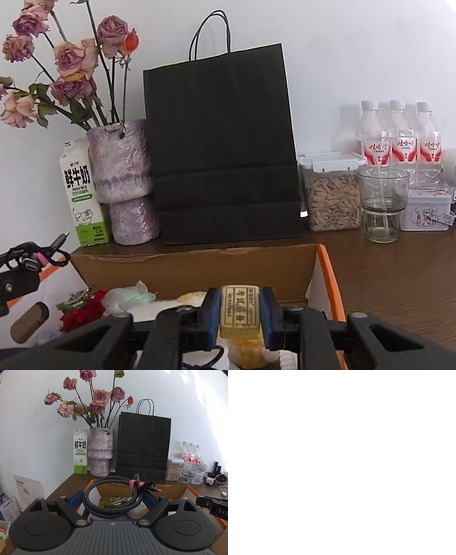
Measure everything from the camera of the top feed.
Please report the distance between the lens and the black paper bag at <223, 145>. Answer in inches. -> 19.4 inches
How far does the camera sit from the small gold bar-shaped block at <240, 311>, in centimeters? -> 11.1 centimeters
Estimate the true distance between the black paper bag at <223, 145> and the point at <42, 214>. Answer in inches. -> 23.0 inches
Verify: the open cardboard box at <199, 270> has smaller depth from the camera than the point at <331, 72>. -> yes
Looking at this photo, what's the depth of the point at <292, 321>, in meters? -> 0.090 meters
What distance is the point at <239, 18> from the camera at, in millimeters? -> 536 millimeters
